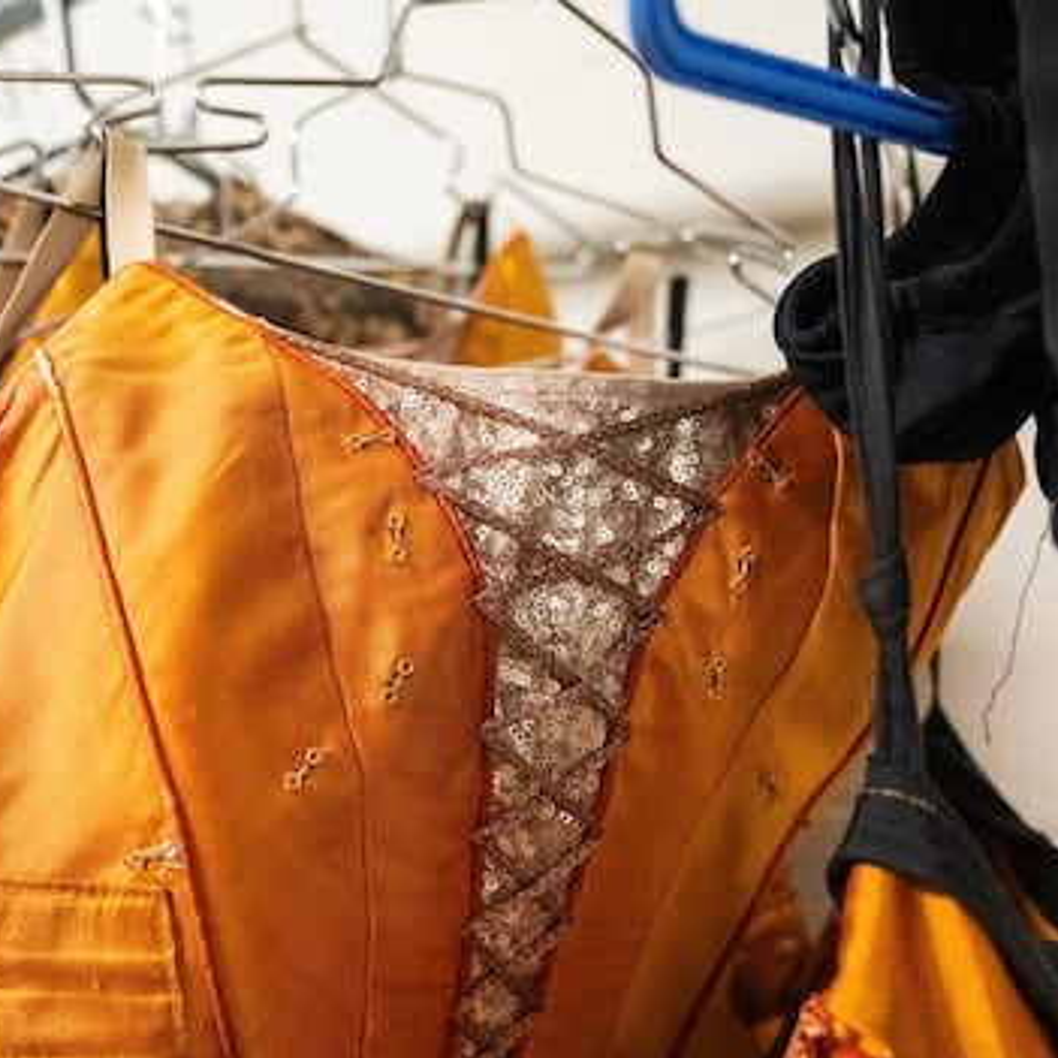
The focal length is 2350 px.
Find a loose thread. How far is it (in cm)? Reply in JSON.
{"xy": [1017, 628], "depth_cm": 93.2}
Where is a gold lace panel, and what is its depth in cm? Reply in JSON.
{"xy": [559, 667], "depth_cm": 83.4}
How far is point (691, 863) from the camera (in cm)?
86.5
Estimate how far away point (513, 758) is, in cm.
82.9
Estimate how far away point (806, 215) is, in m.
1.10
